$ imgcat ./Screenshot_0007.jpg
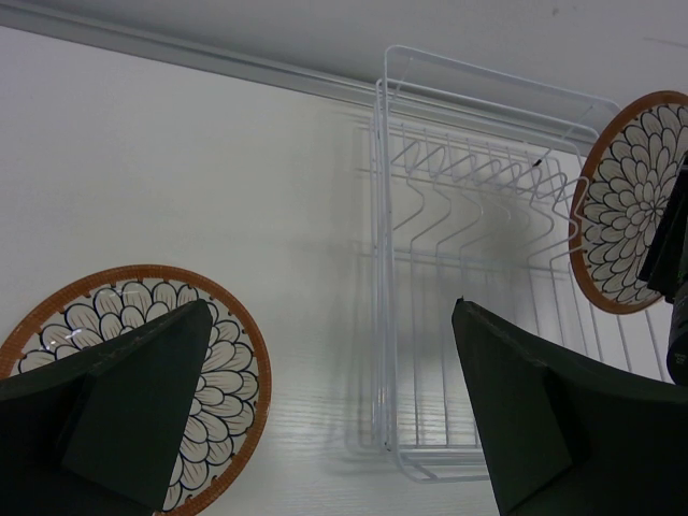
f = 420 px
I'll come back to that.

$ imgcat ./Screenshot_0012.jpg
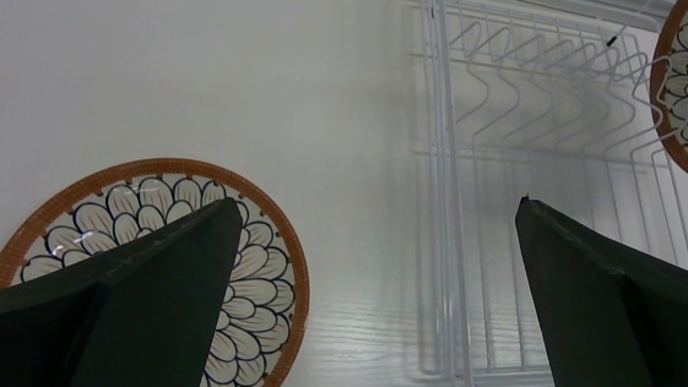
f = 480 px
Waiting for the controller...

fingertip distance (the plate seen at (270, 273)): 24.7cm.
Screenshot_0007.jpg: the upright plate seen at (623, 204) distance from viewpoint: 39.4cm.
